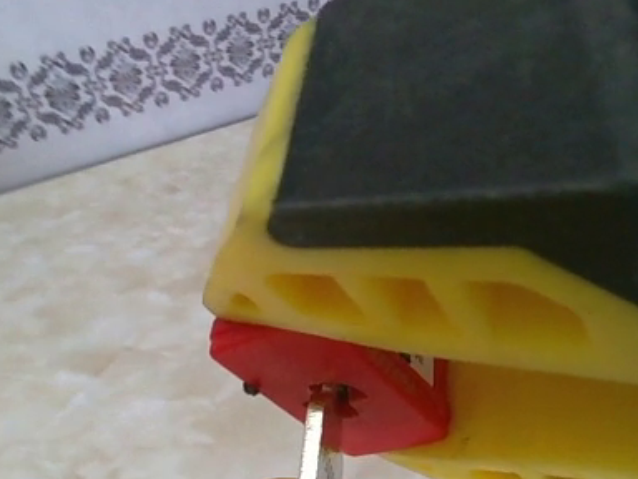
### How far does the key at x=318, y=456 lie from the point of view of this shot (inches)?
About 3.4 in from the camera.

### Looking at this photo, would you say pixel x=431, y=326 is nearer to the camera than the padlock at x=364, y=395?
yes

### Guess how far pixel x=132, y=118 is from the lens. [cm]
It's about 62.5 cm away.

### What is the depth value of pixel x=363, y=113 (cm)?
6.2 cm or so.

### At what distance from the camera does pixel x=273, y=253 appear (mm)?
Somewhere near 67 mm.

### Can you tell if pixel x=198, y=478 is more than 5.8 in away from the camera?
yes

